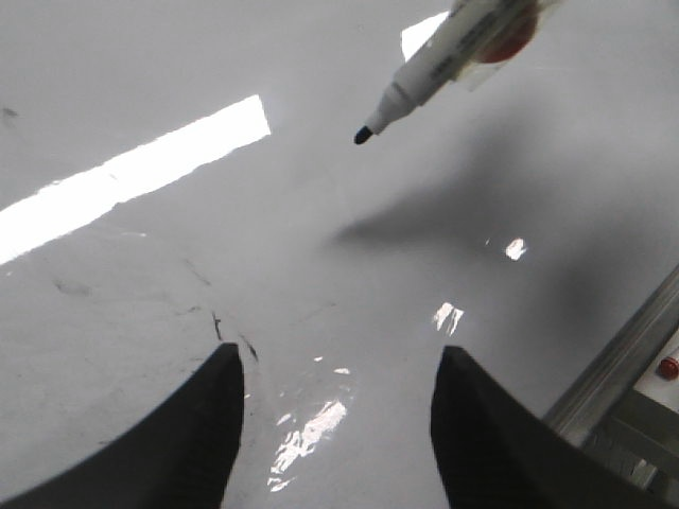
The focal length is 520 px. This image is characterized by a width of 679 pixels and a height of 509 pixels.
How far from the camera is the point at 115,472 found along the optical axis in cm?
6.7

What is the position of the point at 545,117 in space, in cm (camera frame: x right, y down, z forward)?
(12.0, -6.8, 30.6)

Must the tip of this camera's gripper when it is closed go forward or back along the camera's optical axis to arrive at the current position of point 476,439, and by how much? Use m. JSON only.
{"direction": "back", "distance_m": 0.029}

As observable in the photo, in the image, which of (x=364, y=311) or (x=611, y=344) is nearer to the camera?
(x=364, y=311)

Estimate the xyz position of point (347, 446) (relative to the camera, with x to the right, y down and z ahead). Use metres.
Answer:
(0.003, 0.078, 0.192)

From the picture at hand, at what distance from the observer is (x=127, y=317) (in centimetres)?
17.8

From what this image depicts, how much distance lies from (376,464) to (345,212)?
0.332 ft

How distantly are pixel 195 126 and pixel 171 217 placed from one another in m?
0.04

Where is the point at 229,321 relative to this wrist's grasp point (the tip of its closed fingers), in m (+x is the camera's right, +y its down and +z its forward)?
(-0.040, -0.001, 0.075)

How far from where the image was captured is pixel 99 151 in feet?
0.65

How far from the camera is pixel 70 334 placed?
17.1 cm

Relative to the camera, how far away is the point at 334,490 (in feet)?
0.61

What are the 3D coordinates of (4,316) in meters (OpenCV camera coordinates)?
(-0.105, 0.026, 0.166)

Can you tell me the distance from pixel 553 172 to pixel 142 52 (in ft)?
0.71

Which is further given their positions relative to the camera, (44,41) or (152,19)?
(152,19)

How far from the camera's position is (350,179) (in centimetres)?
23.6

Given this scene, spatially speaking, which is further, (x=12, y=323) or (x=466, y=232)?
(x=466, y=232)

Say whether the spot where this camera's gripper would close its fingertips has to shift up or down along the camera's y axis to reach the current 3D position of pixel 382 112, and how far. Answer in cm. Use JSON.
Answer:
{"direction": "up", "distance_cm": 7.8}

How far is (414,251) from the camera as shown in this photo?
0.771 ft

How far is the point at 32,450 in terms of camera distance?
0.514ft

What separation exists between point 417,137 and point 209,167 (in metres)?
0.11

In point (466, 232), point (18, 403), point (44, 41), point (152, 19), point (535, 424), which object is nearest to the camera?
point (535, 424)

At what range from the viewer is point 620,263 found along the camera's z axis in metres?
0.28

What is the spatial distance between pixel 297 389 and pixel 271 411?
0.49 inches

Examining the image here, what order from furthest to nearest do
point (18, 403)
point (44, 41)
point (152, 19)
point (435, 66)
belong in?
point (152, 19) > point (44, 41) > point (435, 66) > point (18, 403)

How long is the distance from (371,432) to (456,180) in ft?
0.42

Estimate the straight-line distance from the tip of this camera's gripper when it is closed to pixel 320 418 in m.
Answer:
0.08
